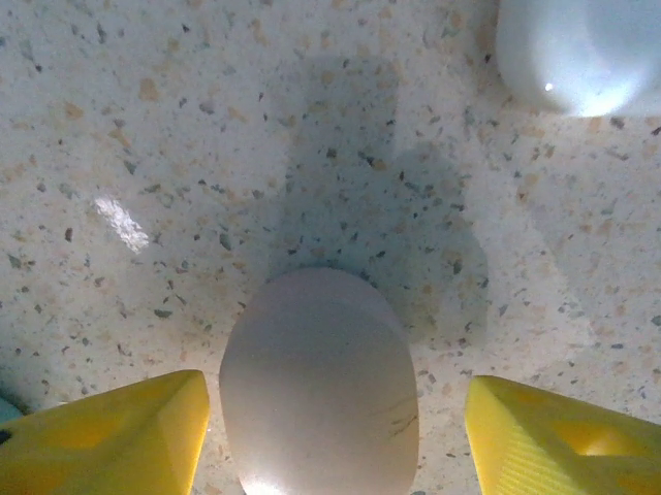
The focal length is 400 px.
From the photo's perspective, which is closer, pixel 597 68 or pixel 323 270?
pixel 597 68

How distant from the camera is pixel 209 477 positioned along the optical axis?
0.117 meters

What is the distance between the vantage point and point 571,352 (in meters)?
0.105

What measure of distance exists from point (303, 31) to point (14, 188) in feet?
0.243

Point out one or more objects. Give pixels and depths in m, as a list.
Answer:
- white case (584, 52): 0.065 m
- pinkish oval charging case (320, 387): 0.071 m

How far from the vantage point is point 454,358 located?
0.105m

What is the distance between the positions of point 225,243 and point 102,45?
0.048 meters

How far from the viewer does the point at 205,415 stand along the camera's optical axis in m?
0.092

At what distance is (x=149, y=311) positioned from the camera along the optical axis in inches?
3.97

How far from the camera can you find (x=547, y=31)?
6.5cm

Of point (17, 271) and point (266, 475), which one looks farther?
point (17, 271)

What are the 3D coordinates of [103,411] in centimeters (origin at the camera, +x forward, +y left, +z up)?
(6.9, 3.9, -2.9)

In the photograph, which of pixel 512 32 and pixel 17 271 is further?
pixel 17 271

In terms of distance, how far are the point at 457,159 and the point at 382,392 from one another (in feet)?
0.171

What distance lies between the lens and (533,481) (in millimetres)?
66

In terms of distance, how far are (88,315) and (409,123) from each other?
91 mm

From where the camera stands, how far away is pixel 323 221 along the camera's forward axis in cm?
9.4

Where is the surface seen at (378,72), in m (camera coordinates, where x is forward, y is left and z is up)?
(0.084, -0.010, 0.036)
